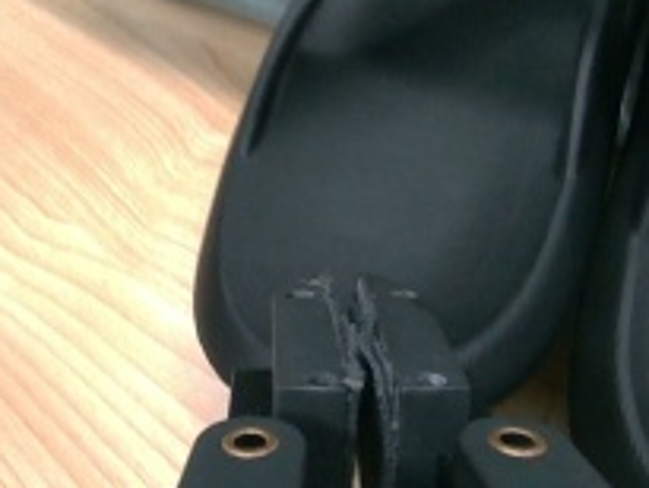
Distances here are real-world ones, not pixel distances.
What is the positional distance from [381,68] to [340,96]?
0.046 feet

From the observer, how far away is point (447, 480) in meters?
0.075

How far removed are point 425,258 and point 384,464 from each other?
0.253ft

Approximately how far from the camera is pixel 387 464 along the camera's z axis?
0.252 feet

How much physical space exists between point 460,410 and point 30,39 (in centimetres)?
31.6

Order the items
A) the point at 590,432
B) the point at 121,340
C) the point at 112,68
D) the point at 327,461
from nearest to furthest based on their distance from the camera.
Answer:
the point at 327,461 → the point at 590,432 → the point at 121,340 → the point at 112,68

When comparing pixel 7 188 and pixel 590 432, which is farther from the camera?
pixel 7 188

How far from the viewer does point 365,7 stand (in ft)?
0.644

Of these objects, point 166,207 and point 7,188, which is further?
point 7,188

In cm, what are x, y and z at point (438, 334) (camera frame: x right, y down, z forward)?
(1.4, 1.1, 8.6)

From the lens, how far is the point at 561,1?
0.189m

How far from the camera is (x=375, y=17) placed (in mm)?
196

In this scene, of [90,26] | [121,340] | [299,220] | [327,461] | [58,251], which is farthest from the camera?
[90,26]

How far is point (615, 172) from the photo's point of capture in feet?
0.525

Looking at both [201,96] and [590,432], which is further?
[201,96]

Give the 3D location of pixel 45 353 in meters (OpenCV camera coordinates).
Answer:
(-0.088, 0.034, 0.209)

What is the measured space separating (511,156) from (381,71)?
45mm

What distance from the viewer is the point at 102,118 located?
0.277m

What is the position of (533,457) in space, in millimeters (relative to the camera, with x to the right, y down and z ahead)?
(21, 22, 69)

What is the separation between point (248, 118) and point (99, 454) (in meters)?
0.101

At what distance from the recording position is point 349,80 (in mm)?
190

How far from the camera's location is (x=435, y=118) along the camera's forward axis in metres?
0.179

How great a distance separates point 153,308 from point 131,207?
4.7 centimetres
